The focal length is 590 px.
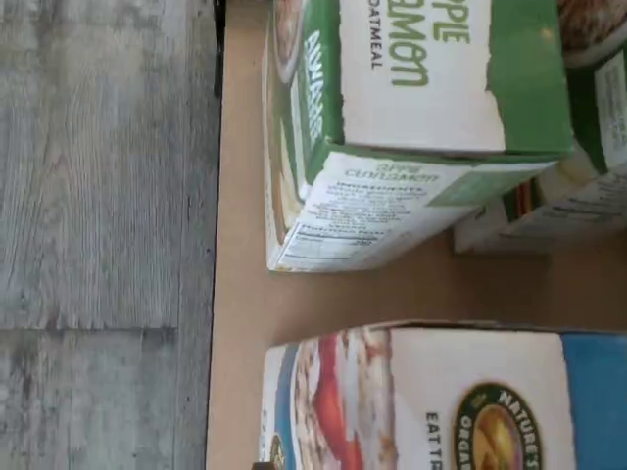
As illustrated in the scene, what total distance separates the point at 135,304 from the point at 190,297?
36 millimetres

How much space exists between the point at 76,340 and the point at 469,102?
12.86 inches

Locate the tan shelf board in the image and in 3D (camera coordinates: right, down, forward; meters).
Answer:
(239, 293), at (-0.046, 0.027, 0.332)

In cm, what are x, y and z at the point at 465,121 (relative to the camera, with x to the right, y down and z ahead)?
(3.6, -3.1, 14.8)

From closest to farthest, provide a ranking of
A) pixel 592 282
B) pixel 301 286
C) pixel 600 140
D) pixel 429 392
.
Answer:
pixel 429 392
pixel 600 140
pixel 301 286
pixel 592 282

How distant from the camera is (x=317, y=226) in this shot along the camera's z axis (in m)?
0.218

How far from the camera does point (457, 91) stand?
5.88 inches

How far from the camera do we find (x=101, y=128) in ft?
1.387

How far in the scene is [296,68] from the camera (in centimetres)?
18.0

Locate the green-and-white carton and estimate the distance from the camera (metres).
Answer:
(422, 88), 0.148 metres

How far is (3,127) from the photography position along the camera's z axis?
1.360ft

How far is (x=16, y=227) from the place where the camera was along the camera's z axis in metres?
0.401

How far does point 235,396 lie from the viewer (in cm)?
32.2

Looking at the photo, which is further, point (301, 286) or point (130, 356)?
point (130, 356)

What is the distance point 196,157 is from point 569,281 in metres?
0.265

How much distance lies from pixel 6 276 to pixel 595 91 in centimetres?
36.4

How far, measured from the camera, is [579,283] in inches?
14.45

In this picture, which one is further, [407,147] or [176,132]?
[176,132]

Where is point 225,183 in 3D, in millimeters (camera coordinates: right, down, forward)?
(-56, -36, 345)
